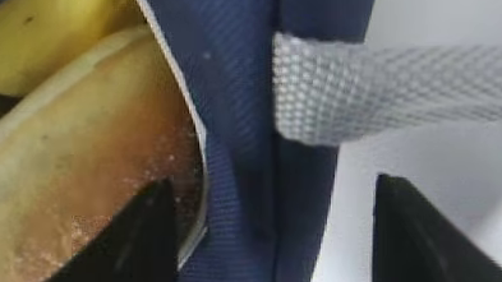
Which side of the gripper, from the camera's view, would a correct description put the banana @ (78, 1) on, left or right? Left.
Moving the bread @ (1, 218) the greatest distance sideways to touch a side border, which border, left or right, would it touch? Right.
If a gradient fades the image to black at its top edge, which of the banana @ (78, 1) or the bread @ (1, 218) would be dimmed more? The banana.
Would the banana @ (78, 1) have a smaller row number than the bread @ (1, 218) in an image array where row 0 is the top? Yes.
